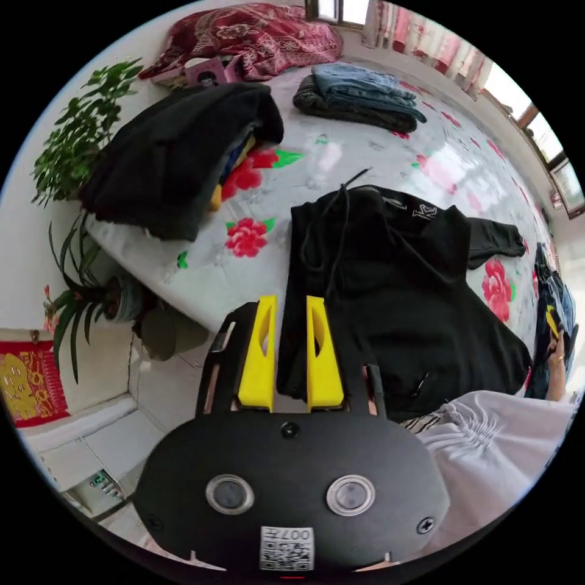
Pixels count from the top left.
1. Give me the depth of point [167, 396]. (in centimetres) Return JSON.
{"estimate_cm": 129.4}
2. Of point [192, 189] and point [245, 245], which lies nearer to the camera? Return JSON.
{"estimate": "point [192, 189]"}
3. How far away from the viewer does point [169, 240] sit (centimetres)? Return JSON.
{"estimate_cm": 37.1}
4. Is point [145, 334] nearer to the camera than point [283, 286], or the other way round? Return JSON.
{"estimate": "point [283, 286]"}
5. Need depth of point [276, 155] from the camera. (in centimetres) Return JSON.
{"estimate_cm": 39.1}
